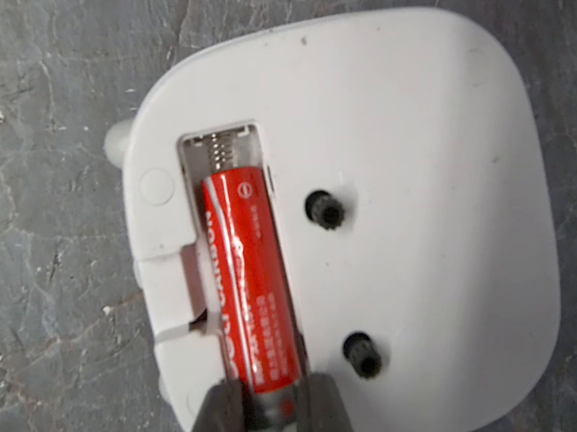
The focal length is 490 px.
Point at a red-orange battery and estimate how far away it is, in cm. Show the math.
Pixel: (247, 268)
Endpoints: (221, 303), (287, 292)
Size in the image = √((287 - 221)² + (303 - 292)²) = 67 px
Real size ≈ 1.4 cm
Distance = focal length · real size / size in the image = 490 · 1.4 / 67 = 10.2 cm
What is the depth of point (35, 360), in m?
0.13
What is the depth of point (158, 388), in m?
0.14
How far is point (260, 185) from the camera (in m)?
0.10
